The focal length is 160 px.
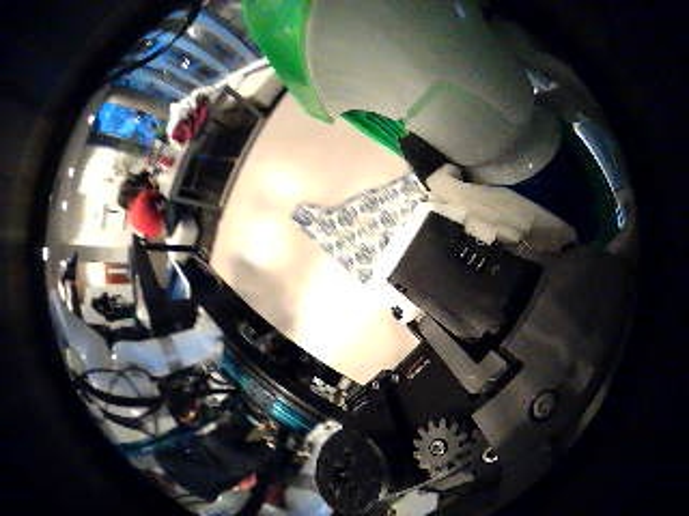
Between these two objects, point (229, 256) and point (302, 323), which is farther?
point (229, 256)

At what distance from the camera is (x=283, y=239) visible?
1.143ft

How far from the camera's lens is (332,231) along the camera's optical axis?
0.280m

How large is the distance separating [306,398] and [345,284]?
283 mm

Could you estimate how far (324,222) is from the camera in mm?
281

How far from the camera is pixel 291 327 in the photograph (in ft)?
1.103

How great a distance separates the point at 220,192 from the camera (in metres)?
1.346

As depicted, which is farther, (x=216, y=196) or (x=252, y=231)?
(x=216, y=196)

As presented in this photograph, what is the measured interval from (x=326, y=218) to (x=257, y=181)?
0.264 meters

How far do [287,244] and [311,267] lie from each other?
0.078 metres

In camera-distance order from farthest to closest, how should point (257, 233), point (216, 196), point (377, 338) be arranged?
point (216, 196) > point (257, 233) > point (377, 338)

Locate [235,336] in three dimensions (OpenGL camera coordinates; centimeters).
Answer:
(-29.6, -22.7, -36.8)

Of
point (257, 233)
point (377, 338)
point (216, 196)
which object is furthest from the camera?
point (216, 196)

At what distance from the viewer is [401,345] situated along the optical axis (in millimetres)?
264

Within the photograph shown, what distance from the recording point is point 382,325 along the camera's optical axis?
0.910ft

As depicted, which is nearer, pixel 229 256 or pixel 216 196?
pixel 229 256

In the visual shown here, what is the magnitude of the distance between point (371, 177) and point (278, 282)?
295 millimetres

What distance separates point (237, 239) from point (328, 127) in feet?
1.218

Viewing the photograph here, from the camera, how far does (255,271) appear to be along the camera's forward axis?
1.225 feet

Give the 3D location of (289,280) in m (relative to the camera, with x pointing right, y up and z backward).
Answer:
(-0.116, -0.057, -0.340)

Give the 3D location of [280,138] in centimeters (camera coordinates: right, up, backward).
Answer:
(-17.0, 31.7, -37.0)

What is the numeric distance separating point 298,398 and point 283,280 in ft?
0.899

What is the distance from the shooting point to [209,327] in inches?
14.12
